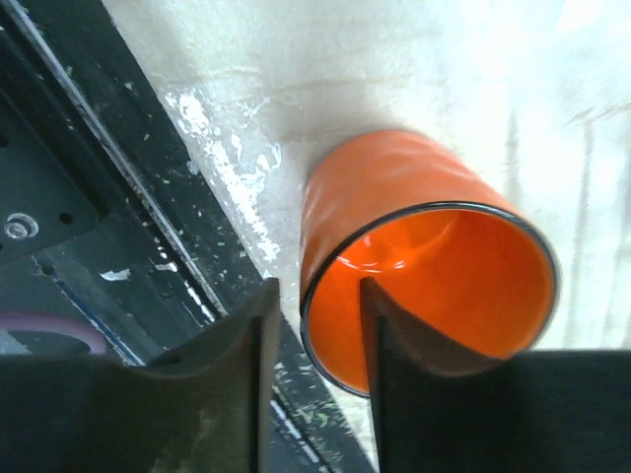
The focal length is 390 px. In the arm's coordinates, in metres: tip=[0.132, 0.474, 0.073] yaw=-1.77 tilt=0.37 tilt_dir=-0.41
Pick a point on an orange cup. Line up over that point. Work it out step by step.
Orange cup: pixel (397, 214)
Spot straight below the gripper: (319, 282)
Gap right in the image ≈ 0.021 m
Gap up in the image ≈ 0.042 m
Image right, in the arm's axes = (cos(yaw), sin(yaw)) = (cos(-1.77), sin(-1.77)) = (-0.198, -0.980)
Image up, in the arm's axes = (-sin(yaw), cos(yaw)) = (0.980, -0.198)
Move = gap right × image right + gap up × image up = 0.021 × (-0.198, -0.980) + 0.042 × (0.980, -0.198) = (0.037, -0.029) m
Goal = tip + move = (0.132, 0.474) + (0.037, -0.029) = (0.169, 0.445) m
Distance to move = √(0.037² + (-0.029)²) = 0.047 m
Lined up before the move (within 0.02 m)? 0.047 ≥ 0.02, so no
